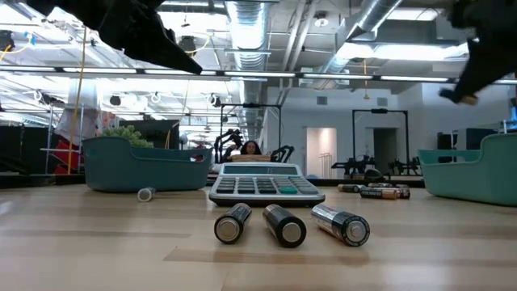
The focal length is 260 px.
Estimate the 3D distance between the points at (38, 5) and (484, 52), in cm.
57.0
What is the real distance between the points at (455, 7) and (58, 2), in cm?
52.1
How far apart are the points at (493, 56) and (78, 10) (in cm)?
52.6
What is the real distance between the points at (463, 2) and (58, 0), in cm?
51.1
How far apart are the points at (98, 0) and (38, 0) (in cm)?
7.4
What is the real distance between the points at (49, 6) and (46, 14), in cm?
1.2
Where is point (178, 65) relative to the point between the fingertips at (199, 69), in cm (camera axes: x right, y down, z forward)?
-2.2, 0.4, -3.0
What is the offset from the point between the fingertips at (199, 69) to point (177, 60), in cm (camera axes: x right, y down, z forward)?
-2.2, -0.2, -3.3
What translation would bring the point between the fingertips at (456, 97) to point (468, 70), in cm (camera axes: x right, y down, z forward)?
0.0, -3.2, -2.4
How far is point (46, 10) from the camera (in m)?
0.341
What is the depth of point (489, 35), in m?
0.323
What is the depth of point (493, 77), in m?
0.342
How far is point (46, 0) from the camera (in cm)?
33.2
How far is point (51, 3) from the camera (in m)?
0.342
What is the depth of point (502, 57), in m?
0.324
